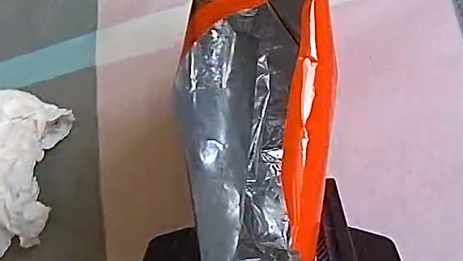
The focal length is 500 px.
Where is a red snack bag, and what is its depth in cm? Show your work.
Position in the image: (257, 64)
Opposite edges: (175, 106), (331, 118)
Size in the image = √((331 - 175)² + (118 - 106)²) = 156 px
Real size ≈ 2.6 cm
Depth = focal length × real size / size in the image = 500 × 2.6 / 156 = 8.3 cm
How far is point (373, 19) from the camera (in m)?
0.161
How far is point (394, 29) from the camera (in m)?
0.158
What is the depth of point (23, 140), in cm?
15.6
